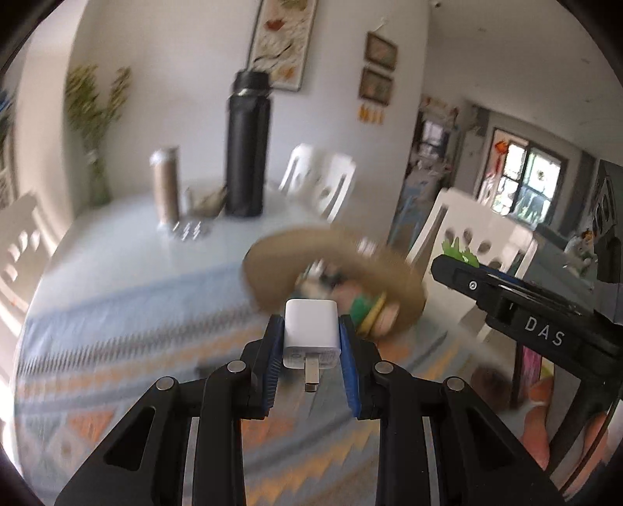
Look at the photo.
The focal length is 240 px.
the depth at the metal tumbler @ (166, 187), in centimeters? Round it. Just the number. 48
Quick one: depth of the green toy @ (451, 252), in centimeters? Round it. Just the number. 15
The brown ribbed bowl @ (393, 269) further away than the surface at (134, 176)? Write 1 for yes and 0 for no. 0
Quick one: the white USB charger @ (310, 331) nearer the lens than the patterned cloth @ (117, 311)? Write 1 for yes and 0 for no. 1
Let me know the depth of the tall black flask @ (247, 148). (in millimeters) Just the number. 497
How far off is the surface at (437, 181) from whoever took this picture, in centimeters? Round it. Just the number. 398
